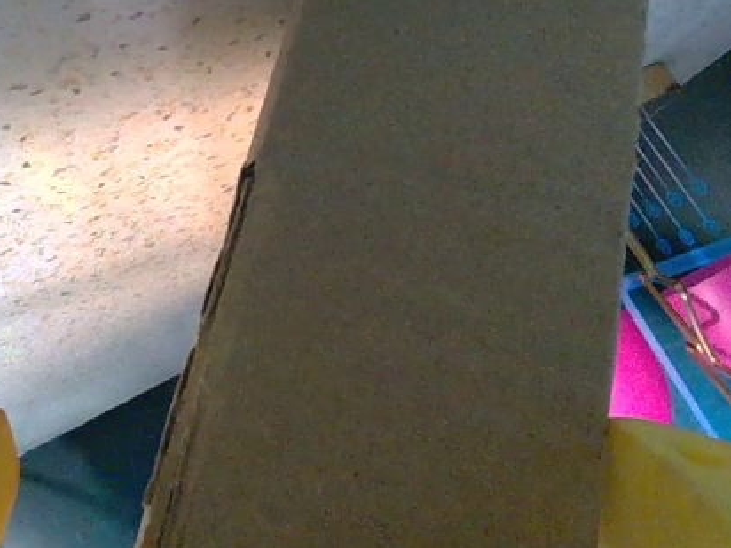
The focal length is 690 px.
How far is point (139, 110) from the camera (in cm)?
15.0
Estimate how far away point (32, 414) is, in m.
0.500
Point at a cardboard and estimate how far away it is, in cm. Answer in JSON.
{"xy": [385, 437], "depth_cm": 8.5}
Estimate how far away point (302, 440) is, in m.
0.084
